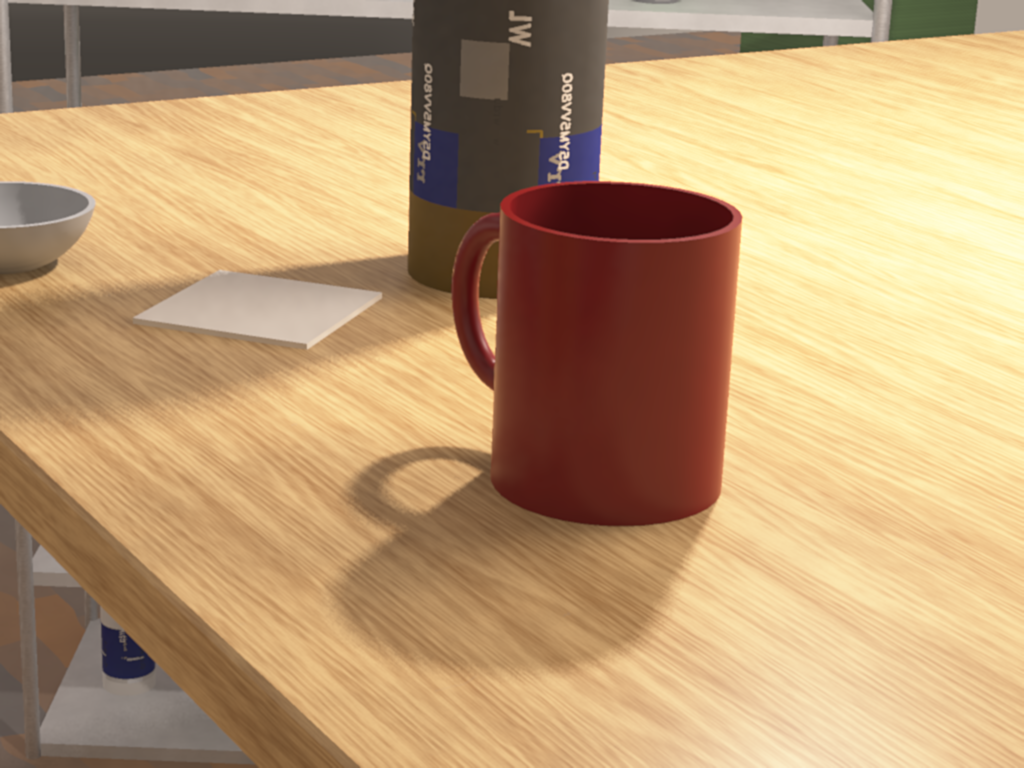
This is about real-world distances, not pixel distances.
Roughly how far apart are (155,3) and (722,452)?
128.2cm

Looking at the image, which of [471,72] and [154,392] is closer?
[154,392]

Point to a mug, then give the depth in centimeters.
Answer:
(605, 347), 65.7 centimeters

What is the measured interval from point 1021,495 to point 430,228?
1.038 feet

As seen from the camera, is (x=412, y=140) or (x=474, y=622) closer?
(x=474, y=622)

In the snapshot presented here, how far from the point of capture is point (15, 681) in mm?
2271

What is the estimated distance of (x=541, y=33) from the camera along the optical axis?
0.879 meters

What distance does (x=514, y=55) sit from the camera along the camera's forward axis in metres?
0.880

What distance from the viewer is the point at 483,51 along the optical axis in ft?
2.890

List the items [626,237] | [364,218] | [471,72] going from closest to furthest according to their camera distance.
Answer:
[626,237] < [471,72] < [364,218]

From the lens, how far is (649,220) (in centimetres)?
72.1

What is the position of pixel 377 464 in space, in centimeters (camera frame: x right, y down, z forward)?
(-4.8, 2.9, 72.2)

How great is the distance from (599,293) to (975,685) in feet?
0.561

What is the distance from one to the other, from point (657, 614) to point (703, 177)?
0.574m

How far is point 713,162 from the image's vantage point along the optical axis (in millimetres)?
1191

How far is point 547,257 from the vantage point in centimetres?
65.6

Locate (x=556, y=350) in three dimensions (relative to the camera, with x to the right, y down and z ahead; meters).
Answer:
(0.015, -0.011, 0.663)

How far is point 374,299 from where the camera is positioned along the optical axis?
0.903 m
